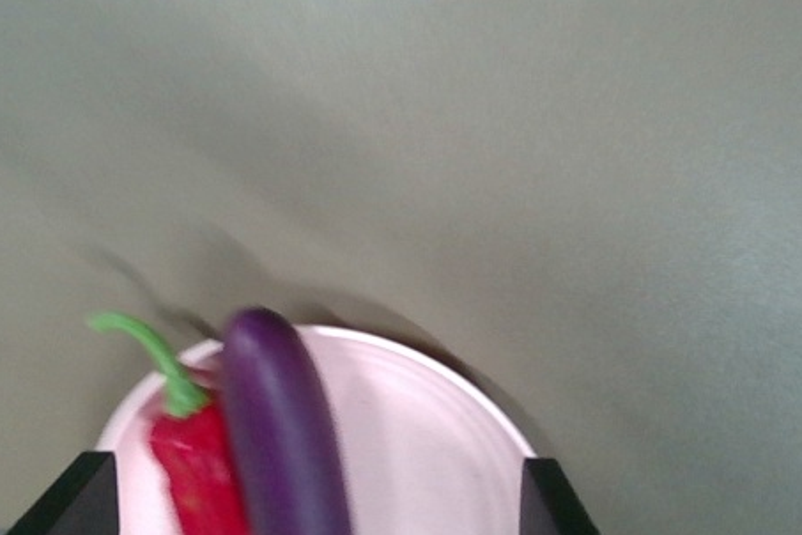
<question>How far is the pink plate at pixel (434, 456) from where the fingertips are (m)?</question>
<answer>0.130</answer>
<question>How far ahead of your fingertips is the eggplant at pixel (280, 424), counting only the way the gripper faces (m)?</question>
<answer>0.076</answer>
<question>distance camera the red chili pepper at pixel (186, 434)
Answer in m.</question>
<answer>0.264</answer>
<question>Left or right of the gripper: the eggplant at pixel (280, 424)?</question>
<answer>left</answer>
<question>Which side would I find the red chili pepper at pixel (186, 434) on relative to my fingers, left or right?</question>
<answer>left</answer>
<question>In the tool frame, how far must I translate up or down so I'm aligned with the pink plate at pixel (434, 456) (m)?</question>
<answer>down 0.039</answer>
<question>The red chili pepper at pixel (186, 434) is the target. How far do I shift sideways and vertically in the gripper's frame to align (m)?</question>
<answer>left 0.058; down 0.022</answer>
